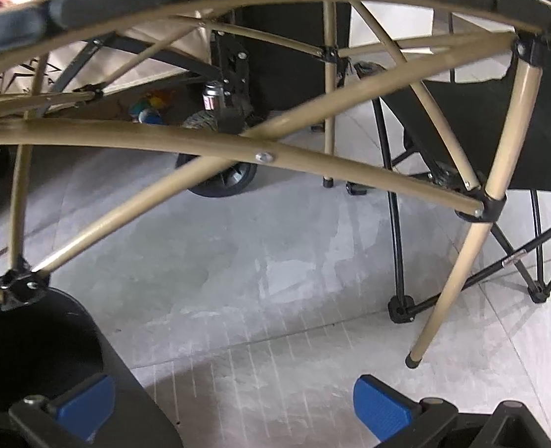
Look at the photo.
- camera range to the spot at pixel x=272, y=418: 18 inches.
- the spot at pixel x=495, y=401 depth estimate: 17 inches.
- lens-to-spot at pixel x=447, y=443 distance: 3 inches.
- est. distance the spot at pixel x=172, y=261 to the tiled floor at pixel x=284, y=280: 8 inches.
